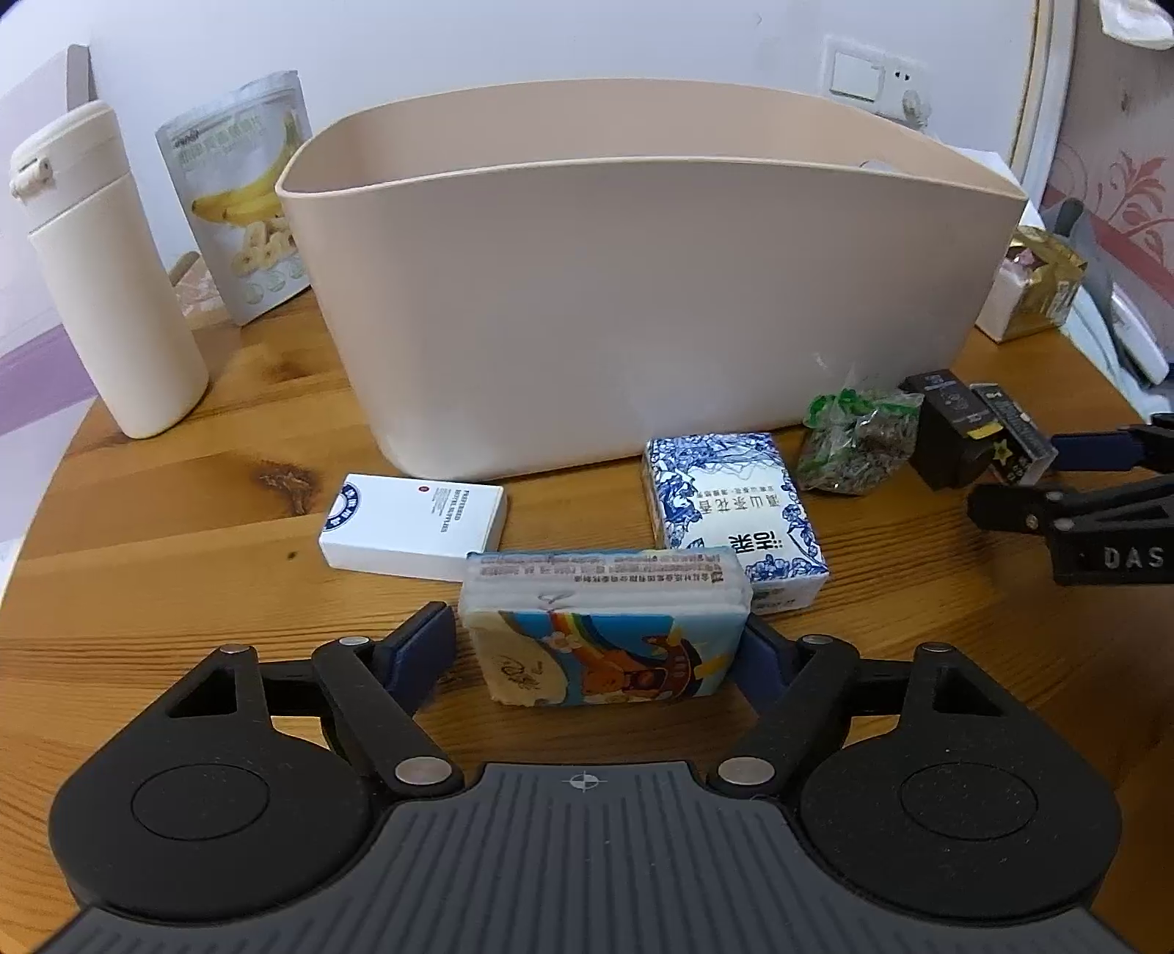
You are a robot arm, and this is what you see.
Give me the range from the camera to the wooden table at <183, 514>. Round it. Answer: 20 cm
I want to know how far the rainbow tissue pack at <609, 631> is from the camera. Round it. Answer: 11 cm
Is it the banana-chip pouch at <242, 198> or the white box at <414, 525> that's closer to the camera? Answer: the white box
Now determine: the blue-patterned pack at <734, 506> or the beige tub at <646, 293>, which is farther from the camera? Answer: the blue-patterned pack
